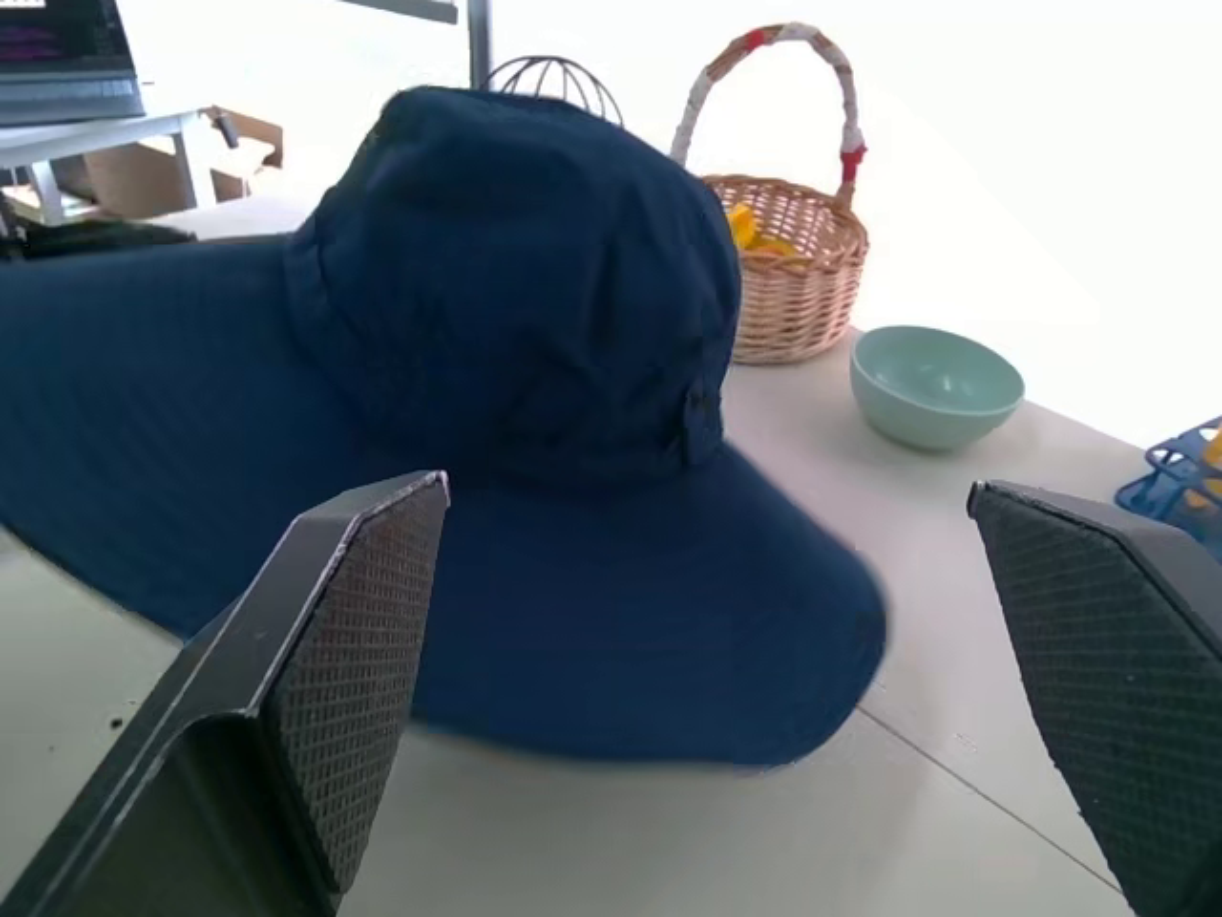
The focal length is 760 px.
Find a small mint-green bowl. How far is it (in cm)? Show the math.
Position in the image: (930, 386)
Edge pixels: (852, 388), (1024, 388)
Size in pixels = 1024 − 852 = 172 px
Real size ≈ 12.6 cm
Depth = focal length × real size ÷ size in pixels = 760 × 12.6 ÷ 172 = 55.7 cm
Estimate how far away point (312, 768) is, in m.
0.064
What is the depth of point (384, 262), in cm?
24.7
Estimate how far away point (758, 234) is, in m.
0.723
